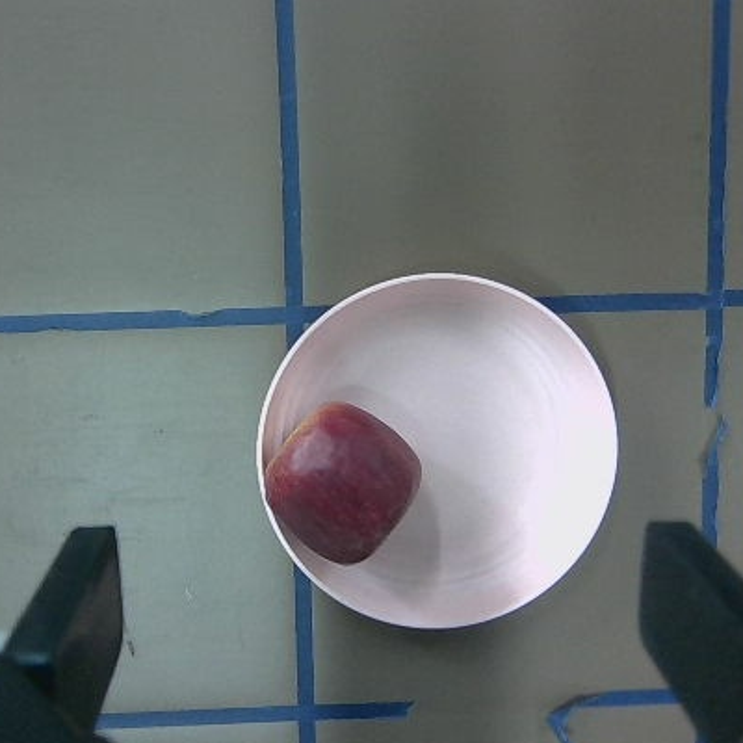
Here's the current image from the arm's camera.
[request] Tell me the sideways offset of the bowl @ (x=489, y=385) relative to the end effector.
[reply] Right: 3.1 inches.
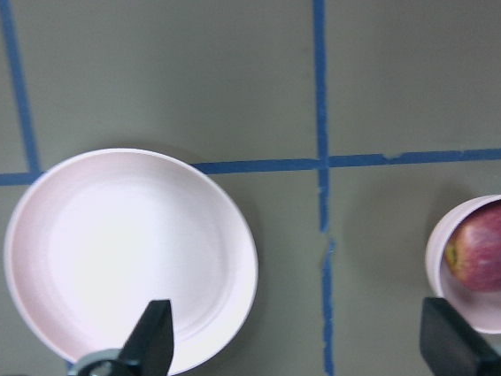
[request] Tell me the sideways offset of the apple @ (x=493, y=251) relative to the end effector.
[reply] Right: 6.2 inches.
